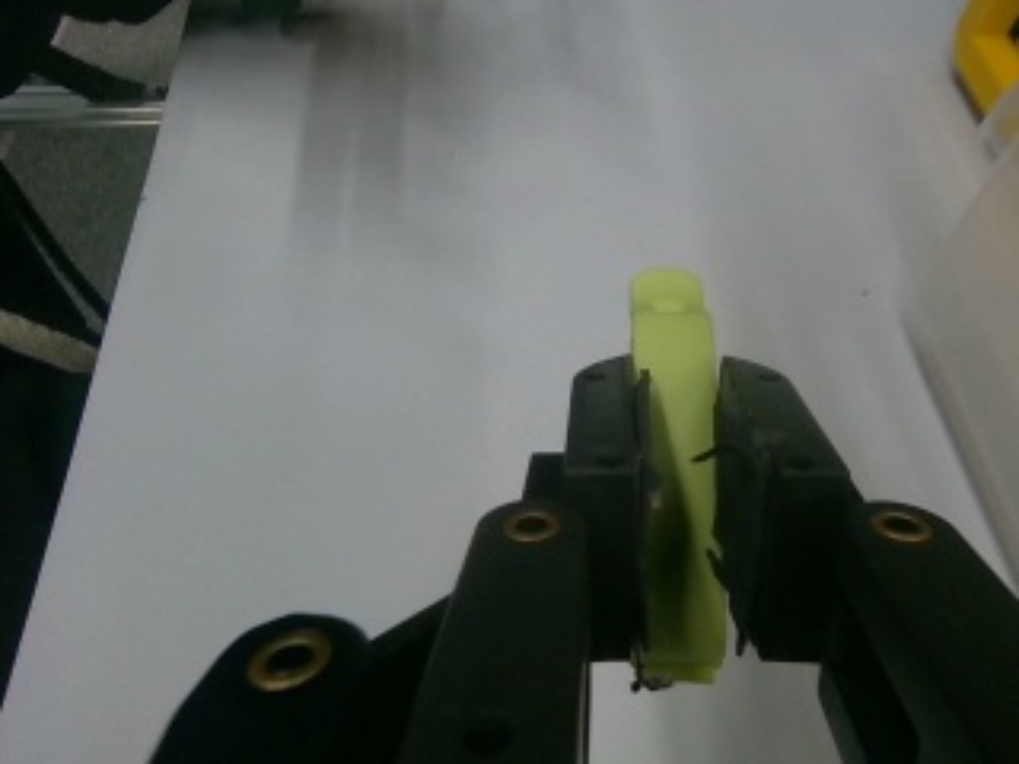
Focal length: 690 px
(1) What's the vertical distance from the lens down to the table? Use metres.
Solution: ~0.198 m.
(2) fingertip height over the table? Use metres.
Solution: ~0.097 m.
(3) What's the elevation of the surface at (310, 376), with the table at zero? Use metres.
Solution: ~0.000 m.
